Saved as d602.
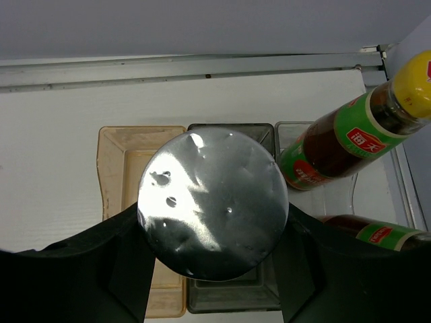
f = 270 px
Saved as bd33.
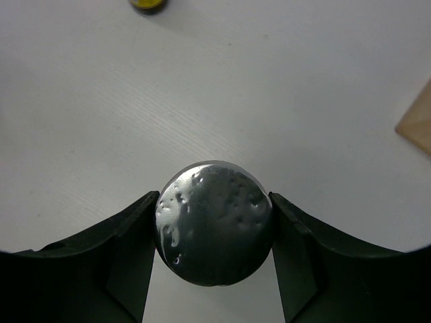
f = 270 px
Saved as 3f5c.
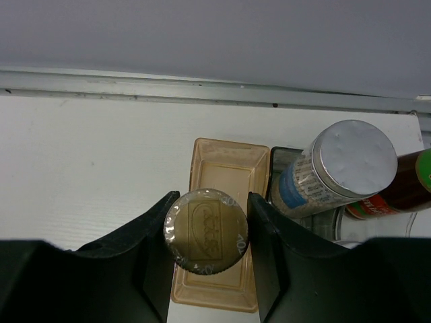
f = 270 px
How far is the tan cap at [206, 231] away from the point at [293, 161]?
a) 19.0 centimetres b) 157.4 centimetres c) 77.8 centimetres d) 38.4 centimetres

a) 19.0 centimetres

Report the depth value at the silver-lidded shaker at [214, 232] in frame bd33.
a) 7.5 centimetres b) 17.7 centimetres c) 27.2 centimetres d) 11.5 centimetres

d) 11.5 centimetres

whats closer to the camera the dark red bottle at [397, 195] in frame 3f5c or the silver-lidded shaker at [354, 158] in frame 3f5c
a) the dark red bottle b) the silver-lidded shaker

b) the silver-lidded shaker

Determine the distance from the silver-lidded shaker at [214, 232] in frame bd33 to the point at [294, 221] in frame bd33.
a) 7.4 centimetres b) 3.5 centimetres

b) 3.5 centimetres

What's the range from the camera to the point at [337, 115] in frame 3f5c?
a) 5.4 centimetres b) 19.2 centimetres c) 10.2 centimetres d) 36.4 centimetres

d) 36.4 centimetres

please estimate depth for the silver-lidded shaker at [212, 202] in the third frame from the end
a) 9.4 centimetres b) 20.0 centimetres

a) 9.4 centimetres

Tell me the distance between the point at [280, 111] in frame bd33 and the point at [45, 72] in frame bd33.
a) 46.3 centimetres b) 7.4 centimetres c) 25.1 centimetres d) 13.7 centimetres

c) 25.1 centimetres

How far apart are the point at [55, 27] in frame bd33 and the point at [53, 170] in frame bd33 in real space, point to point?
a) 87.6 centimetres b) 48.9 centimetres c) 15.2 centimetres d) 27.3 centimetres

c) 15.2 centimetres

